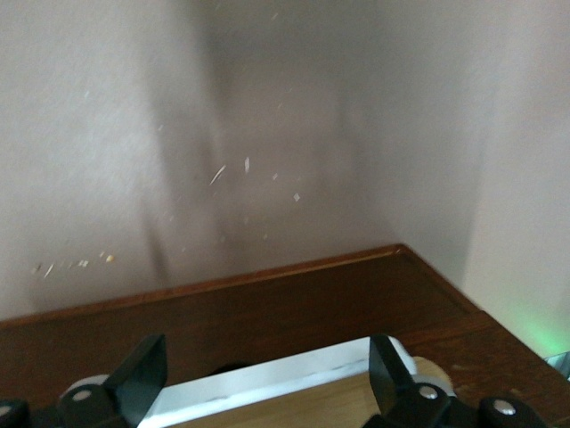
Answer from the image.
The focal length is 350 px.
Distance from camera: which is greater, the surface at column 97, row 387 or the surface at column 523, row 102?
The surface at column 523, row 102
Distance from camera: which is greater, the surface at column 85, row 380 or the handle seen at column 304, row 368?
The surface at column 85, row 380
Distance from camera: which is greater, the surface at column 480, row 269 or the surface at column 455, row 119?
The surface at column 480, row 269
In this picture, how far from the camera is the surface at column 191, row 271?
0.286 m
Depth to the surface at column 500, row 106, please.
0.297 m
